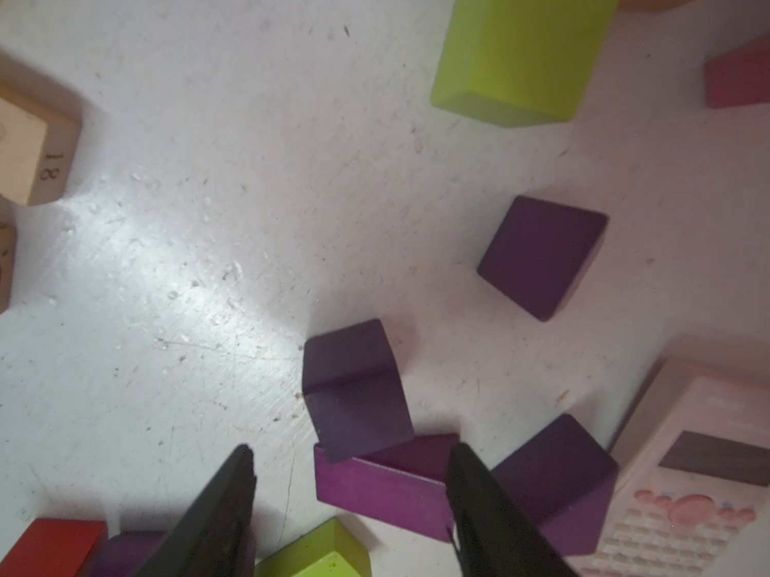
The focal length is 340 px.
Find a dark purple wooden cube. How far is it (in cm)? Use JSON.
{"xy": [352, 388], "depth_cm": 10.6}
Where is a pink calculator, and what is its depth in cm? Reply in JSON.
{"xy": [725, 458], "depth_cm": 14.8}
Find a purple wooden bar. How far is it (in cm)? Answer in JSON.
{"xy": [380, 489], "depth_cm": 14.1}
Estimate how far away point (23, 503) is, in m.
0.147
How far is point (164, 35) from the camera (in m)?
0.101
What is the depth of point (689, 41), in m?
0.112
